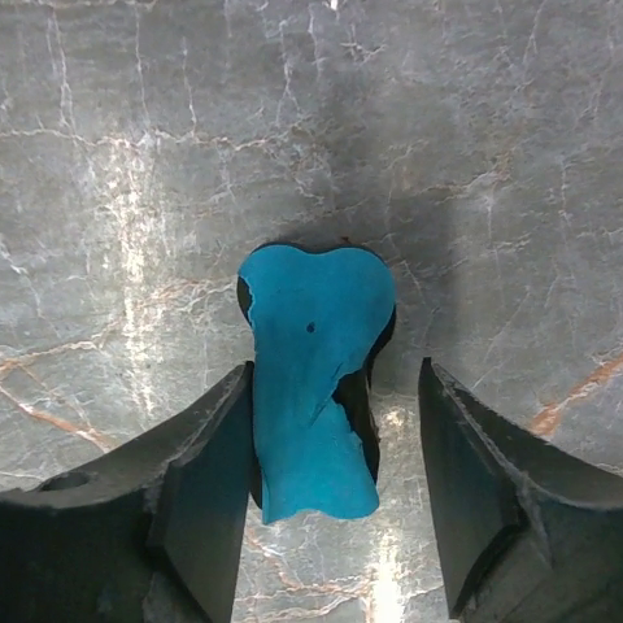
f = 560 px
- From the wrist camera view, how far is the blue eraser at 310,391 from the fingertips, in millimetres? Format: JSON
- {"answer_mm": 19}
